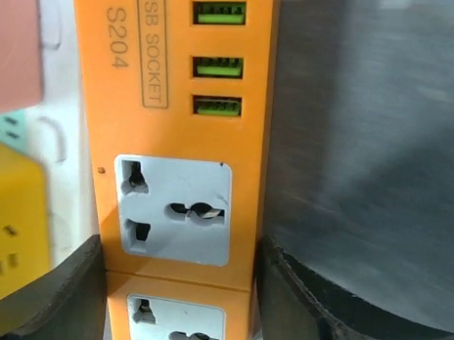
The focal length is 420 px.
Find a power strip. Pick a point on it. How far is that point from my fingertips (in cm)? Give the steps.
Where the fingertips would meet: pixel (184, 243), depth ≈ 15.0 cm
Power strip: pixel (177, 18), depth ≈ 10.0 cm
Ahead = object depth - fingertip depth = 10.0 - 15.0 = -5.0 cm
Right of the fingertips ≈ -0.1 cm
Down from the fingertips ≈ -5.9 cm
Distance = sqrt(ahead^2 + right^2 + down^2) = sqrt((-5.0)^2 + (-0.1)^2 + (-5.9)^2) = 7.7 cm
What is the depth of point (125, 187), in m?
0.12
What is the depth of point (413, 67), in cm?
10.7
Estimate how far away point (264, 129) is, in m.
0.11
